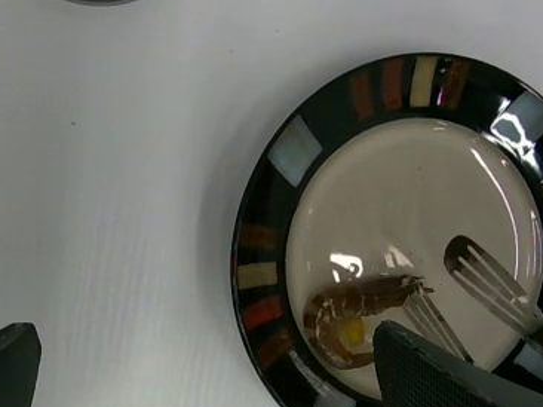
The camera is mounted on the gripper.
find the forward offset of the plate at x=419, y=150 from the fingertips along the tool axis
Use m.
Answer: Approx. 0.173 meters.
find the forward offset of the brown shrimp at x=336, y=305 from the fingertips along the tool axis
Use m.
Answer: Approx. 0.104 meters.
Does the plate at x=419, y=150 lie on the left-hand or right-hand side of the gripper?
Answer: Hmm, right.
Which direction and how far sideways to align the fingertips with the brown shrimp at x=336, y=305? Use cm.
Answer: 7.3 centimeters right, approximately.
